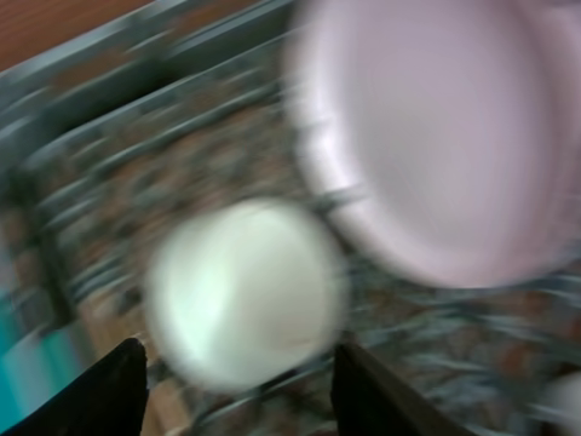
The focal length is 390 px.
Q1. Fingertips to the white cup seen at x=246, y=286: how far? Reply in plain English.
A1. Distance from the fingertips to the white cup seen at x=246, y=286: 11.6 cm.

Q2. Can you confirm the grey plastic dish rack seen at x=28, y=141 lies to the right of the end effector? (Y/N)
A2. N.

Q3. Along the tool's pointing axis, how far past the tip is the grey plastic dish rack seen at x=28, y=141? Use a full sentence.
A3. The along-axis distance from the fingertips to the grey plastic dish rack seen at x=28, y=141 works out to 22.8 cm.

